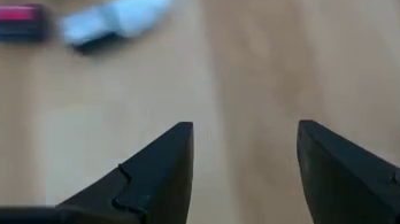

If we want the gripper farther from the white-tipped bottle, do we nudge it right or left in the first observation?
right
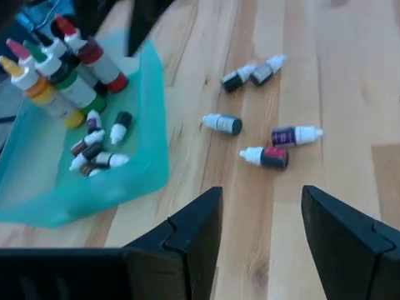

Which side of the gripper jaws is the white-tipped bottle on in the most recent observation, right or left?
right
